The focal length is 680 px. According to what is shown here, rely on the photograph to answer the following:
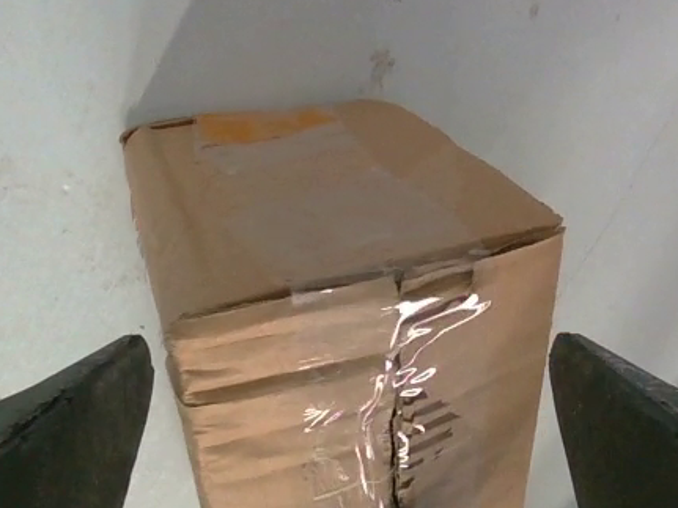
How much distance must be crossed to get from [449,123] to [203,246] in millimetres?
160

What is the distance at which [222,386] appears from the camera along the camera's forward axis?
5.53 inches

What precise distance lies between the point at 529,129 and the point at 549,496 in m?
0.285

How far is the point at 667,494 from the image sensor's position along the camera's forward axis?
91mm

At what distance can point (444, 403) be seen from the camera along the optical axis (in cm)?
16.9

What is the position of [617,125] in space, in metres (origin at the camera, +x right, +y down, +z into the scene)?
(0.135, -0.063, 0.325)

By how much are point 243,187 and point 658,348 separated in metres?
0.352

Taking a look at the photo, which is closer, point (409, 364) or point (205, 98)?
point (409, 364)

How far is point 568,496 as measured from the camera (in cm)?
47.6

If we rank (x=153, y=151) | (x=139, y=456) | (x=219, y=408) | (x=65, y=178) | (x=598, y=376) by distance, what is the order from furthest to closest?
1. (x=139, y=456)
2. (x=65, y=178)
3. (x=153, y=151)
4. (x=219, y=408)
5. (x=598, y=376)

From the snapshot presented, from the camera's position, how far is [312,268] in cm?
14.5

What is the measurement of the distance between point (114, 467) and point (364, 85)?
0.584 feet

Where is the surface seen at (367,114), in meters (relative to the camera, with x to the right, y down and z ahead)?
(0.010, -0.049, 0.239)

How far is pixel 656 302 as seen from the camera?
0.408m

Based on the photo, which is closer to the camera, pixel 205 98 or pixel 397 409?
pixel 397 409

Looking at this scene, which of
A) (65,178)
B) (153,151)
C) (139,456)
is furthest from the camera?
(139,456)

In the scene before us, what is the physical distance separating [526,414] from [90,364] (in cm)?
11.9

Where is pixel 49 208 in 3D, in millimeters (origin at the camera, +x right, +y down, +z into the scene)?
(-99, -16, 235)

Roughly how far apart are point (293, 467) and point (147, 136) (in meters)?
0.122

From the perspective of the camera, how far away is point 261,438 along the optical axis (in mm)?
151

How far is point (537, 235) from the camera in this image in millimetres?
158

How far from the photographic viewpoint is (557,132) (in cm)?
31.1
